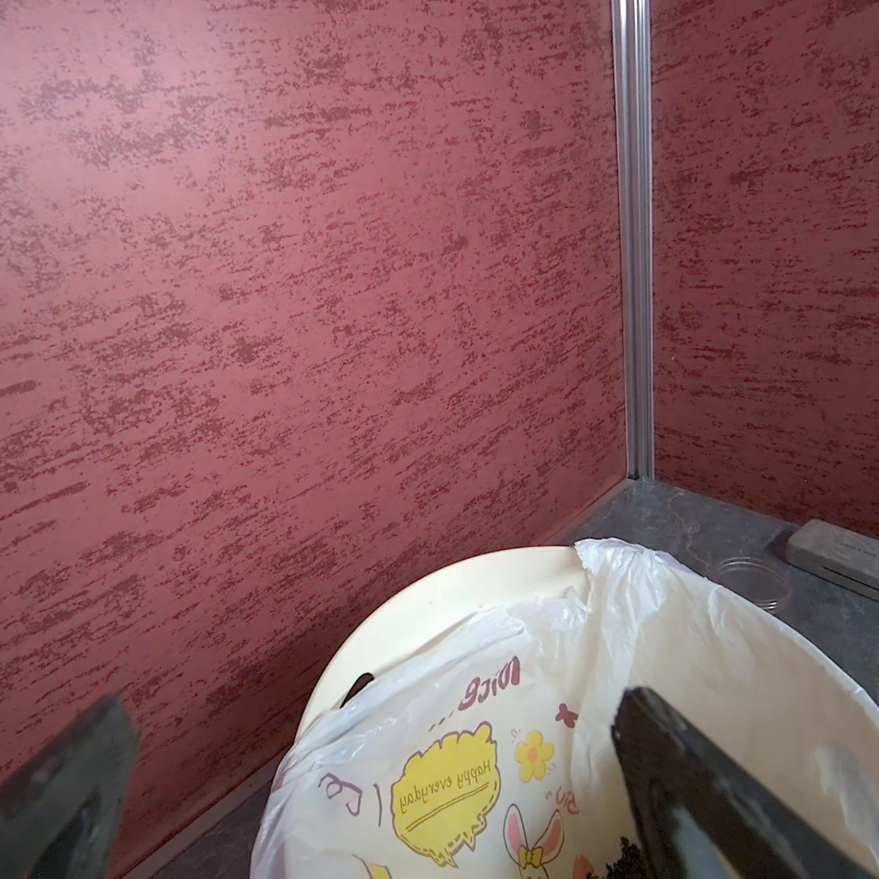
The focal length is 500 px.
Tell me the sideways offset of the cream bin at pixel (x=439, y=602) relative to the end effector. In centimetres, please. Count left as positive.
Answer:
-4.5
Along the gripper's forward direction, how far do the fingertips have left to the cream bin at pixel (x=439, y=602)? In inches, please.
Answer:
7.7
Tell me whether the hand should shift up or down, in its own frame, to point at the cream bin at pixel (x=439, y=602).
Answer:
down
